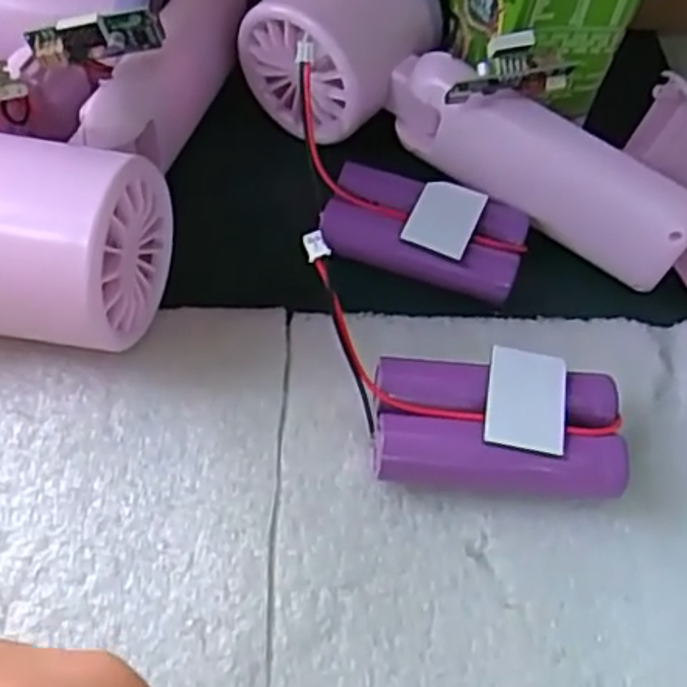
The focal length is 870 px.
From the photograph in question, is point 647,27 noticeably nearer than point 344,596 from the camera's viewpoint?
No

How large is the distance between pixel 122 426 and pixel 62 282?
1.72 inches

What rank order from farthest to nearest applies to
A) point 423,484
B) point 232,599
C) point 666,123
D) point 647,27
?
1. point 647,27
2. point 666,123
3. point 423,484
4. point 232,599

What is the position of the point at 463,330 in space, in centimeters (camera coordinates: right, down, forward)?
(3.8, -0.4, 27.9)

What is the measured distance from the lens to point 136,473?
0.774ft

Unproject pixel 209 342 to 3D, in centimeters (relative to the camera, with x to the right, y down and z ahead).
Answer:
(-4.1, 0.0, 26.5)

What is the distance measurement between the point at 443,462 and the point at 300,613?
0.054m

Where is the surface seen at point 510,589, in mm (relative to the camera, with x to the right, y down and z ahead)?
(44, 64, 232)

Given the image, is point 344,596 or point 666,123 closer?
point 344,596

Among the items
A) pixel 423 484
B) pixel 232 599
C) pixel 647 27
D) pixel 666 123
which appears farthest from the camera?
pixel 647 27

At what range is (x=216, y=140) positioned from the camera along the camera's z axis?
382mm

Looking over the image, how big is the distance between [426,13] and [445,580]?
0.199 metres

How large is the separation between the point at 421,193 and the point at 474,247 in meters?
0.026

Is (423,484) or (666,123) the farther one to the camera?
(666,123)

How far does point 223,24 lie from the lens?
305mm

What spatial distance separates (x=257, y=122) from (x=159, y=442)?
0.586 ft

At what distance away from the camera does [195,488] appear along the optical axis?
236 millimetres

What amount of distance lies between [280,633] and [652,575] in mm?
100

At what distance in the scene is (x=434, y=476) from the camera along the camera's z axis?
0.239 meters

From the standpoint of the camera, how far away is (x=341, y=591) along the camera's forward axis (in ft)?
0.738

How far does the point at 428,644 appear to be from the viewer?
22.2 centimetres

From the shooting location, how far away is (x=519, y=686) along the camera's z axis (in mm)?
219

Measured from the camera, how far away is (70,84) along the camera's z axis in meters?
0.273
